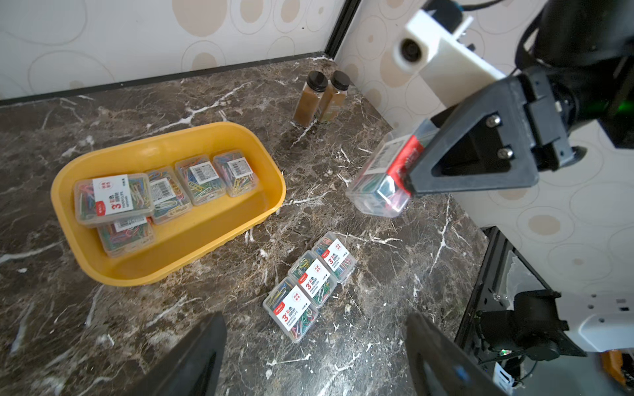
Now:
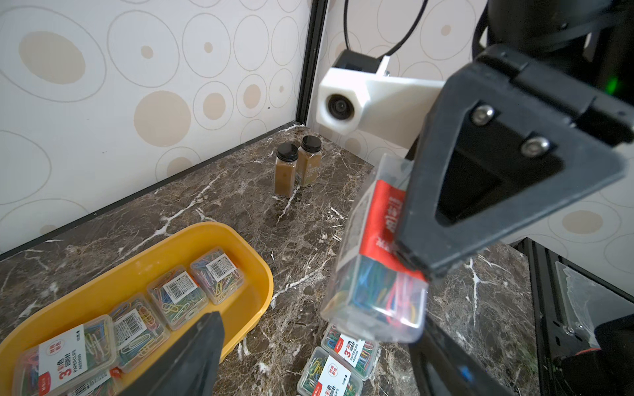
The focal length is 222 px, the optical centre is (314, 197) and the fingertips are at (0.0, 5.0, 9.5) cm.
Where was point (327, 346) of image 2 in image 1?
[316, 252]
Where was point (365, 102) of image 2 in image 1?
[432, 55]
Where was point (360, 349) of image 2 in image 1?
[340, 262]
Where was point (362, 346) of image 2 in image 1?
[342, 260]
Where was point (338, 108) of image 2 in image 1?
[409, 50]
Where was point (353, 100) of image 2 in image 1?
[424, 50]
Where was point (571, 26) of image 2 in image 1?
[600, 50]
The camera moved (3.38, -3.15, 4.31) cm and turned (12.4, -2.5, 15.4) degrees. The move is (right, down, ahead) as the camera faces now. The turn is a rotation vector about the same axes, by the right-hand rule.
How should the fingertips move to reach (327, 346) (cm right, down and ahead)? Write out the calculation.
Match in image 1: (316, 252)
Lens distortion: small, but non-square pixels can throw off triangulation
Depth by eye ~ 29.7 cm
Right of the camera ~ 1.8 cm
Down from the camera ~ 18.7 cm
From the fingertips = (right, down, depth) - fingertips = (1.8, 18.7, 29.7) - (0.0, 5.0, 9.5) = (1.8, 13.7, 20.2) cm
Between the fingers? no
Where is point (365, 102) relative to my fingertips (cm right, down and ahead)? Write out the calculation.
Match in image 1: (432, 55)
Lens distortion: small, but non-square pixels can throw off triangulation
Depth by eye ~ 14.5 cm
Right of the camera ~ 3.4 cm
Down from the camera ~ -5.8 cm
From the fingertips = (right, down, depth) - fingertips = (3.4, -5.8, 14.5) - (0.0, 5.0, 9.5) = (3.4, -10.8, 5.0) cm
Between the fingers? no
